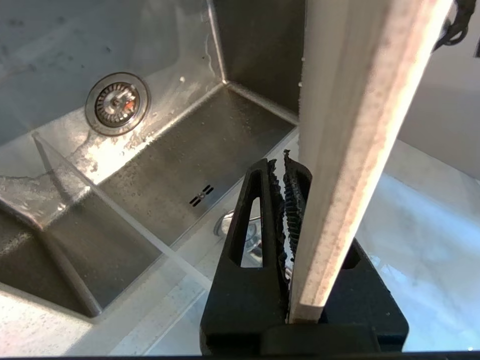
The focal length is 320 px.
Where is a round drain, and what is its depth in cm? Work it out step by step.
Location: (117, 99)
Edges: (92, 128), (140, 80)
Size in pixels = sqrt((140 - 92)**2 + (128 - 80)**2) = 68 px
Real size ~ 11.6 cm
Distance from the camera = focal length * real size / size in pixels = 320 * 11.6 / 68 = 54.6 cm
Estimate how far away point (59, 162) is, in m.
0.52
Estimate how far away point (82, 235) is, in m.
0.55
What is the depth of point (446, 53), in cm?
54.0
